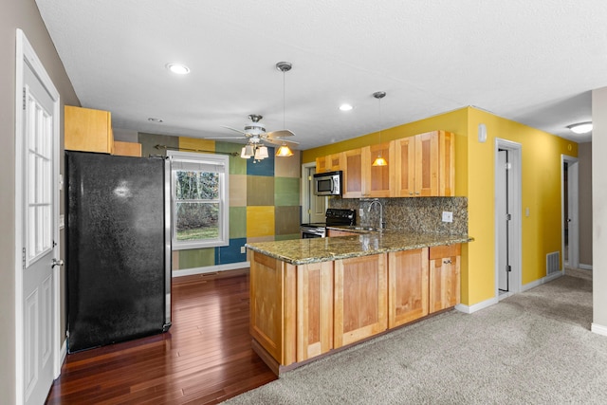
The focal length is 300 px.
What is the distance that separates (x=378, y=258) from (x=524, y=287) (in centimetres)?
296

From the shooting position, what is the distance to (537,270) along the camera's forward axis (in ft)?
14.5

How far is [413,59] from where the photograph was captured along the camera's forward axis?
2.35m

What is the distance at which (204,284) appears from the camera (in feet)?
15.5

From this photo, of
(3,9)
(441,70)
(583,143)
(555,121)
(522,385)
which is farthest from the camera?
(583,143)

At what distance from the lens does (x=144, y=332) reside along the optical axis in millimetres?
2887

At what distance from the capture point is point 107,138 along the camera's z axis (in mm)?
2805

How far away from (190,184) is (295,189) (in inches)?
85.2

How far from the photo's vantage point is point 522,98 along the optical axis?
3.18 m

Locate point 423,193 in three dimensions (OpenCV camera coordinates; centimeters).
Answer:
(145, -10, 358)

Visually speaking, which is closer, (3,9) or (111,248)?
(3,9)

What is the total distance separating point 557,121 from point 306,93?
11.6 ft

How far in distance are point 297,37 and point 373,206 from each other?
3303 millimetres

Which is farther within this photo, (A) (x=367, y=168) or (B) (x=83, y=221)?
(A) (x=367, y=168)

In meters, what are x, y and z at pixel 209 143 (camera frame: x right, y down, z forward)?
(-1.73, -1.08, 5.41)

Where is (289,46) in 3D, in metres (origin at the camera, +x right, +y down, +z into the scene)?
(-0.10, -1.14, 2.17)

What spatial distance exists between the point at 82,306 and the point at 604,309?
16.0 feet

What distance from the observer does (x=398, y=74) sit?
265 cm

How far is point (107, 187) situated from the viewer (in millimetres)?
2703

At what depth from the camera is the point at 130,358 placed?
99.8 inches

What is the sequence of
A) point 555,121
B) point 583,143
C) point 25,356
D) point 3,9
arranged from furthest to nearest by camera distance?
1. point 583,143
2. point 555,121
3. point 25,356
4. point 3,9

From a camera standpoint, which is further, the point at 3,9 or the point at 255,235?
the point at 255,235

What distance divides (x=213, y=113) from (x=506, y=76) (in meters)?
3.20
